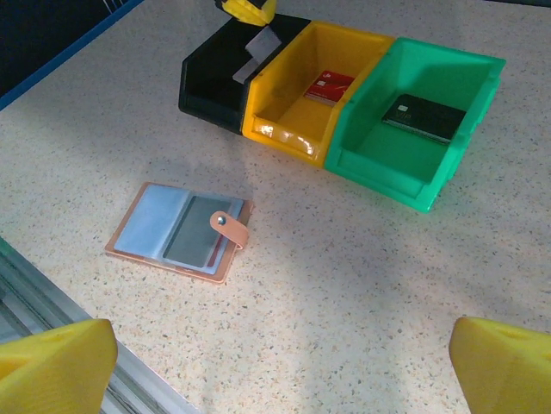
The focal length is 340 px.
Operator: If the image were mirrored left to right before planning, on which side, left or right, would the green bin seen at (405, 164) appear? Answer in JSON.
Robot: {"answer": "left"}
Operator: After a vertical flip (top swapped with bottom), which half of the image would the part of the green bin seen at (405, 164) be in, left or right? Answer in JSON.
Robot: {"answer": "right"}
